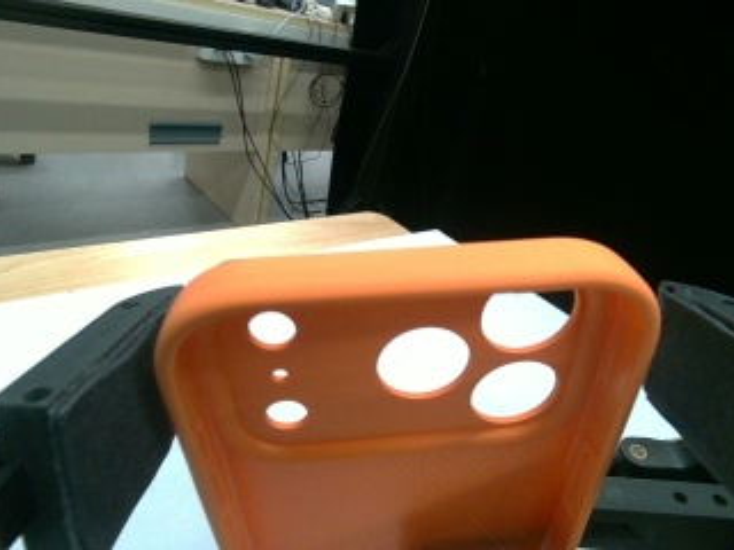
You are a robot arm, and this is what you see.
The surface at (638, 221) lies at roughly 117cm from the camera.
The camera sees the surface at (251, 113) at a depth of 156cm.
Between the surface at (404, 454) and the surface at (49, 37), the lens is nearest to the surface at (404, 454).
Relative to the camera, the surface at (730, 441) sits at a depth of 7cm.
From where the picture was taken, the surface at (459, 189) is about 161cm away.
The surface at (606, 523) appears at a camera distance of 13cm.
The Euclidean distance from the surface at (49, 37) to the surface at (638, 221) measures 144cm.
